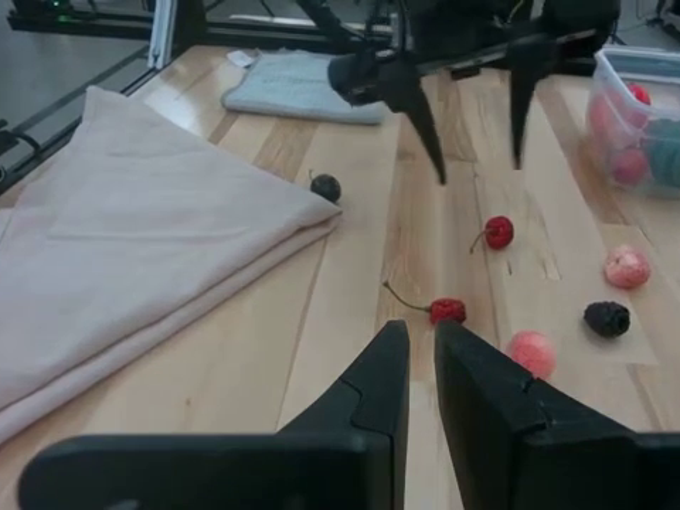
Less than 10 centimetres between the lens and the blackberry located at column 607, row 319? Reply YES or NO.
NO

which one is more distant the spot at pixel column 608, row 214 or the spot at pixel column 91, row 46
The spot at pixel column 91, row 46

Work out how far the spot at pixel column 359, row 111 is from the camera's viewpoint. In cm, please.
50.2 centimetres

